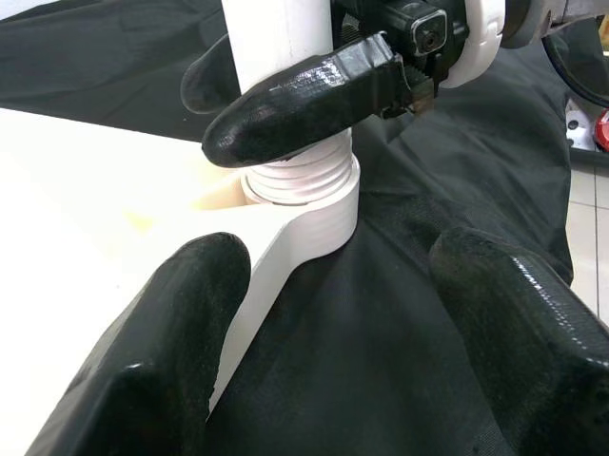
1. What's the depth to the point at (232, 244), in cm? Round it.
9 cm
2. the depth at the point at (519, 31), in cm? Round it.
15 cm
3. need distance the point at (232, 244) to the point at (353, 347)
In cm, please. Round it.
9 cm
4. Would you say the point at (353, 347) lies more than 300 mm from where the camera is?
no
